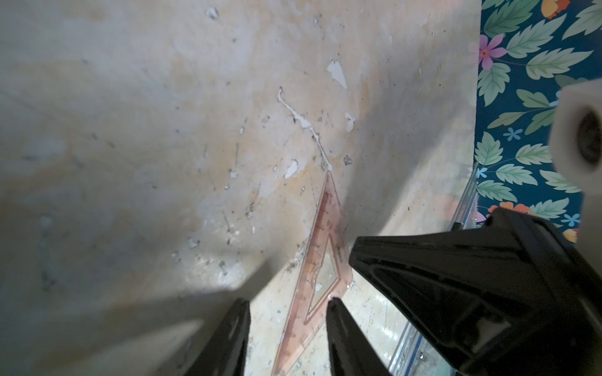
* **the set square seen at 320,260 left-right relation to gripper:** right
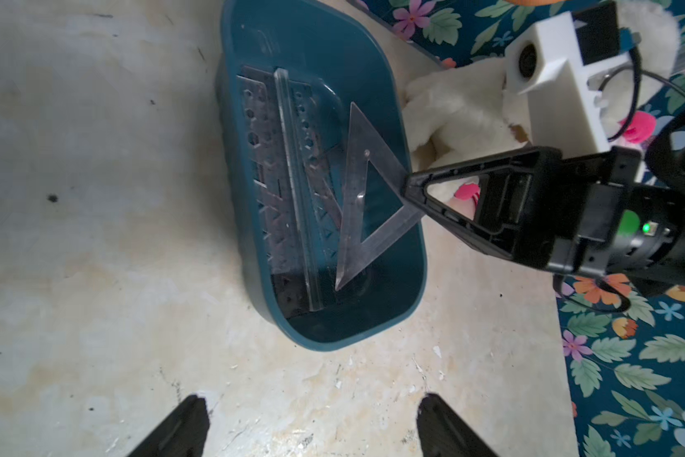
* **the stored rulers seen at 277,172 left-right relation to gripper:** left
